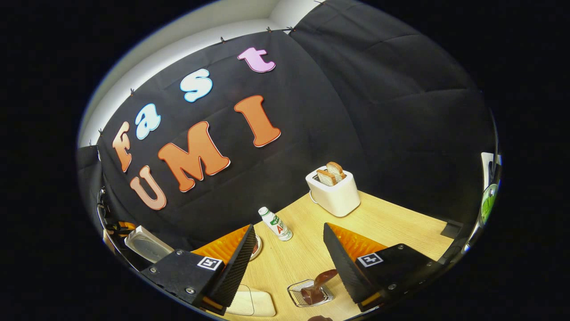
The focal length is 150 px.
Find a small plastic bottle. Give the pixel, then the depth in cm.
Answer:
(276, 224), 48.2 cm

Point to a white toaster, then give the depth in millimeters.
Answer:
(334, 194), 439 millimeters

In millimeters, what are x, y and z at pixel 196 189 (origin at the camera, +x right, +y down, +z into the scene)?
(-512, 167, 689)

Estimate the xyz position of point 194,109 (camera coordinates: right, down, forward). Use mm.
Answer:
(-503, -331, 612)

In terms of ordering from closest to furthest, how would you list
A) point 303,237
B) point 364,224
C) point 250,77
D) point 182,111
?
point 364,224 → point 303,237 → point 182,111 → point 250,77

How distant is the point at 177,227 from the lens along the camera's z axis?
0.68 metres

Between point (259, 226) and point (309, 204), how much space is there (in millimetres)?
299

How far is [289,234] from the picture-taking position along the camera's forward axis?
1.681ft

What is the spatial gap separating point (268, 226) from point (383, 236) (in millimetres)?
404

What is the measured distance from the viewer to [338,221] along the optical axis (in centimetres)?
47.4

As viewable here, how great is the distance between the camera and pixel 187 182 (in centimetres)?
66.5

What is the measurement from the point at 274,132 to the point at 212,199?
22.08 inches

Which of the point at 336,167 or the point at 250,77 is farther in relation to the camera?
the point at 250,77

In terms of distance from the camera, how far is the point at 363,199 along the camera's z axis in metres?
0.50

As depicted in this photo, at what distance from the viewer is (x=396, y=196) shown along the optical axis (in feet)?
2.45

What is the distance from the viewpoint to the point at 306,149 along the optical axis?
838mm

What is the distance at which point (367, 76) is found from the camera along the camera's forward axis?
520 mm

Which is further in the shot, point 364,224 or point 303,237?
point 303,237

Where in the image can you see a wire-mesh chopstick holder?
(309, 293)

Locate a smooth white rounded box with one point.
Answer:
[250, 303]

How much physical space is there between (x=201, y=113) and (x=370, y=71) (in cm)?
91.7
